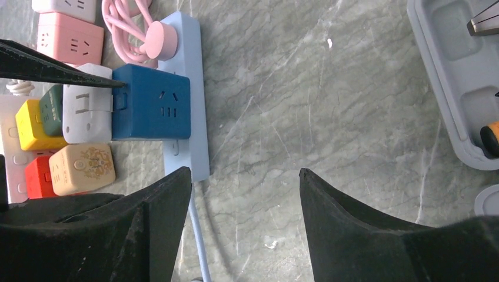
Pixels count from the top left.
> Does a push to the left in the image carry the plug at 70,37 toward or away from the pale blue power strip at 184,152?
away from
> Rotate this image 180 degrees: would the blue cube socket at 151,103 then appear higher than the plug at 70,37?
yes
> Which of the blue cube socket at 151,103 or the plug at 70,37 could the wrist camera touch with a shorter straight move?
the blue cube socket
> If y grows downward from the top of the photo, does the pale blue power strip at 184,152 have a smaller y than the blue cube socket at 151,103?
no
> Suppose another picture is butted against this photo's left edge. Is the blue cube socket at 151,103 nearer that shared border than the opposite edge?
yes
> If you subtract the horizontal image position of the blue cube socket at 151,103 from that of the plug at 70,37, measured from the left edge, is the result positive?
no
